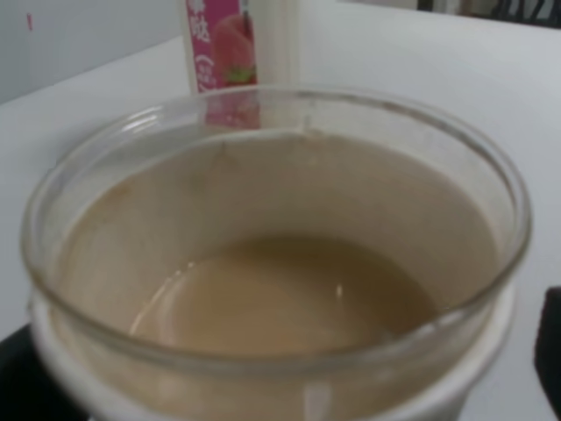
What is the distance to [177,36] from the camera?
467 mm

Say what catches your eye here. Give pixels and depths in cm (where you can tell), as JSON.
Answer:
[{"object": "cup", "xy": [280, 264]}, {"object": "liquid", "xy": [280, 299]}, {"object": "bottle", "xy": [223, 53], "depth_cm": 29.5}]
